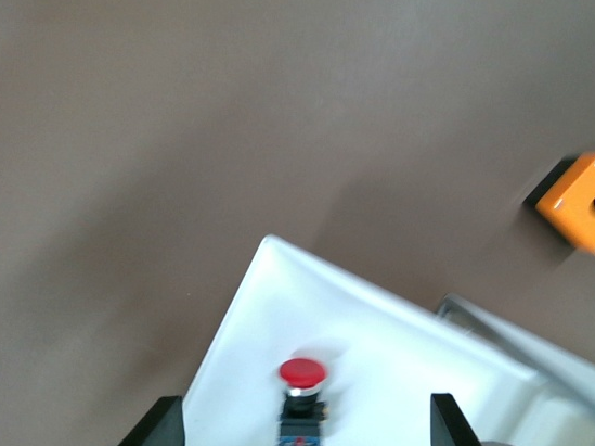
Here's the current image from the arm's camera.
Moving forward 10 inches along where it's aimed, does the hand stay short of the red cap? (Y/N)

N

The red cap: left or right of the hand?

left

